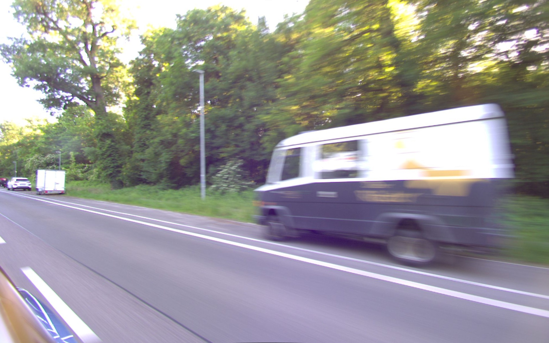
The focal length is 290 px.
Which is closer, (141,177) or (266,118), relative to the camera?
(266,118)

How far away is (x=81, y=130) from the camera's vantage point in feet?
159

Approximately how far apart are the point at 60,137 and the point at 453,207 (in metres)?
66.2

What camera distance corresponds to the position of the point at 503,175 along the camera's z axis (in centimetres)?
425

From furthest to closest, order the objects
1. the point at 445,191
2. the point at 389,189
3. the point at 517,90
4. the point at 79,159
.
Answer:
the point at 79,159 → the point at 517,90 → the point at 389,189 → the point at 445,191

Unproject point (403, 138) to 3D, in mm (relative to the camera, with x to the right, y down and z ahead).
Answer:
(2448, -580, 5260)

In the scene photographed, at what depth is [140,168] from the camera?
101 ft

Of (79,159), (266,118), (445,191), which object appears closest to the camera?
(445,191)

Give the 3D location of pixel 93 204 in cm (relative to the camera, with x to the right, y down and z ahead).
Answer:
(-1133, 210, 1831)

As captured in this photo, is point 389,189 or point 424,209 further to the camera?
point 389,189

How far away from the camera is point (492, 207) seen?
4300 millimetres

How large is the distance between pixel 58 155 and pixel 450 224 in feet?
189

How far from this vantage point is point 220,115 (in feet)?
65.6

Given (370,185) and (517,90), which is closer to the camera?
(370,185)

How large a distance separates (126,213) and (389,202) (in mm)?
11881

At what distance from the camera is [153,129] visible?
29.4m

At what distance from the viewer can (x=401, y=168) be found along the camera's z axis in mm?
5193

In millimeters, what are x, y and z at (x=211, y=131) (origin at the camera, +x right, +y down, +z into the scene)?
(-4533, -2942, 21888)

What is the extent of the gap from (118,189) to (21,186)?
529 inches

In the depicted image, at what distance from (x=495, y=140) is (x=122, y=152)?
33.7 m

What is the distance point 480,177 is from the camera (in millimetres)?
4408

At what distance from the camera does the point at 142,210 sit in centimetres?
1481

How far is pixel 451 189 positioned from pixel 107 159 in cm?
3303
